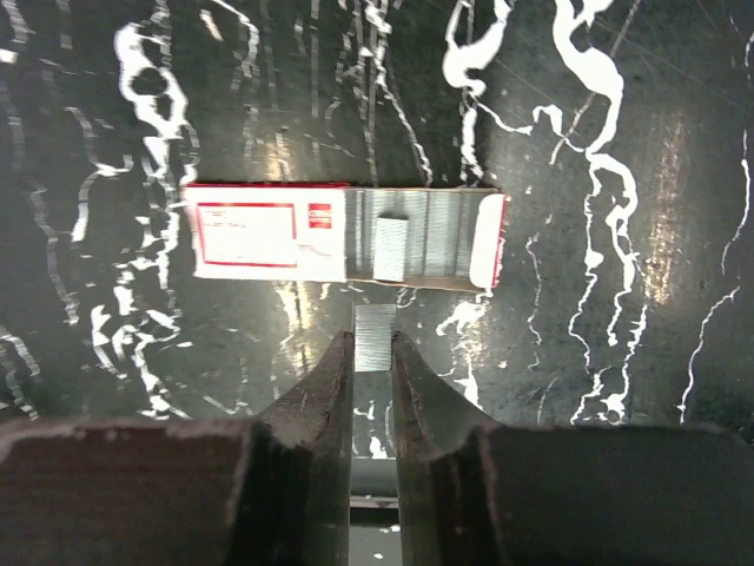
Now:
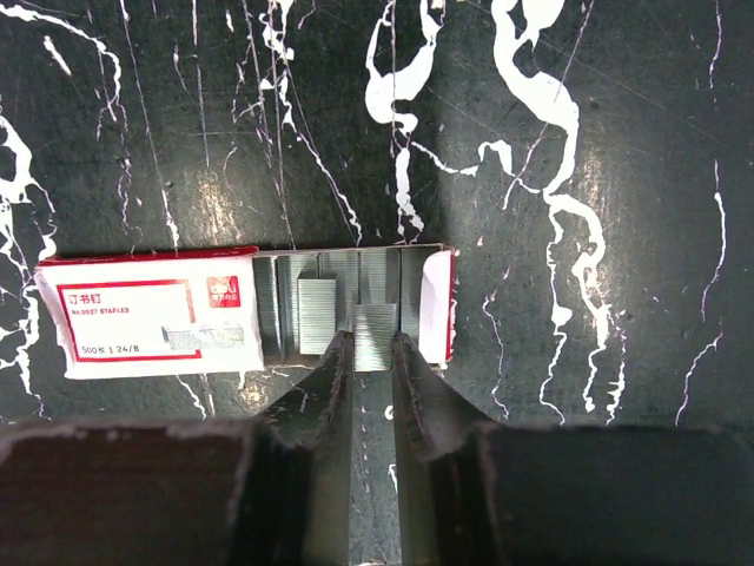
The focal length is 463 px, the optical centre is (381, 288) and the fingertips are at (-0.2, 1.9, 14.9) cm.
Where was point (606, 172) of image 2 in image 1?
[642, 137]
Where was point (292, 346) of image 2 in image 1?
[368, 265]
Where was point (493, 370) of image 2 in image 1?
[530, 301]
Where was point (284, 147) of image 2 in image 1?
[376, 103]
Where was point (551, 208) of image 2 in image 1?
[592, 165]
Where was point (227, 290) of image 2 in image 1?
[323, 215]
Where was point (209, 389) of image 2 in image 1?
[300, 295]
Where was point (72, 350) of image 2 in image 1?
[201, 255]
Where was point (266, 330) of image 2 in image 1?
[349, 251]
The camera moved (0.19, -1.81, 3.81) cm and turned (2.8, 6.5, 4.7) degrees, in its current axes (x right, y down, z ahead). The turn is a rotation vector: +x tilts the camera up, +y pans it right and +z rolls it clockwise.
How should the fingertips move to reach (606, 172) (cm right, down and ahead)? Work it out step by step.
Same point in image 1: (642, 137)
Lens distortion: small
Corrected for the turn = (642, 137) rotated by (-2.8, -6.5, -4.7) degrees = (562, 152)
Disparity in x = 562 - 606 = -44 px
Pixels from centre = 562 - 381 = 181 px
Depth = (focal length · move right - pixels from centre · move ahead) / disparity = (463 · 0.19 - 181 · 3.81) / (-44) = (87.97 - 689.61) / (-44) = -601.64 / (-44) = 13.7 cm
Right of the camera = (x - centre x) · depth / focal length = (606 - 381) · 13.7 / 463 = 6.7 cm
Down from the camera = (y - centre y) · depth / focal length = (172 - 288) · 13.7 / 463 = -3.4 cm
Offset = (right, down, depth) - fingertips = (6.7, -3.4, 13.7) - (-0.2, 1.9, 14.9) = (6.9, -5.3, -1.2) cm
Would closing now pinch that exact spot? no
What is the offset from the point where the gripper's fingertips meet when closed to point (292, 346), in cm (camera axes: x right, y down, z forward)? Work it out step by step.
Same point in image 1: (368, 265)
Lens distortion: small
Corrected for the turn = (368, 265) rotated by (-2.8, -6.5, -4.7) degrees = (314, 291)
Disparity in y = 291 - 346 = -55 px
Pixels from centre = 291 - 288 = 3 px
Depth = (focal length · move down - pixels from centre · move ahead) / disparity = (463 · (-1.81) - 3 · 3.81) / (-55) = (-838.03 - 11.43) / (-55) = -849.46 / (-55) = 15.4 cm
Right of the camera = (x - centre x) · depth / focal length = (292 - 381) · 15.4 / 463 = -3.0 cm
Down from the camera = (y - centre y) · depth / focal length = (346 - 288) · 15.4 / 463 = 1.9 cm
Offset = (right, down, depth) - fingertips = (-3.0, 1.9, 15.4) - (-0.2, 1.9, 14.9) = (-2.8, 0.0, 0.5) cm
Would closing now pinch that exact spot? maybe
